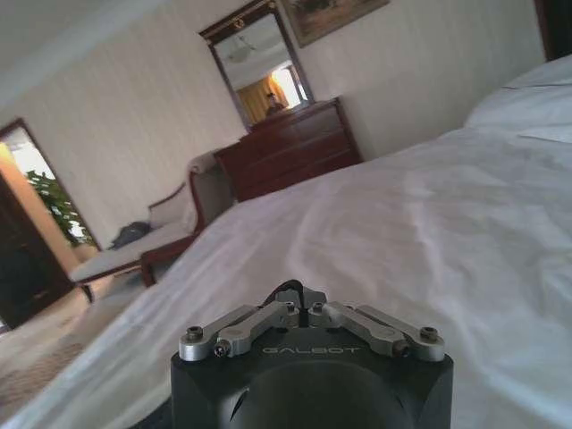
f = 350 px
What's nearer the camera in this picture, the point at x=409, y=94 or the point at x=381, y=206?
The point at x=381, y=206.
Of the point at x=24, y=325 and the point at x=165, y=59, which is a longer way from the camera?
The point at x=24, y=325.
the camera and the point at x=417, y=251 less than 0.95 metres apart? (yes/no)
Yes.
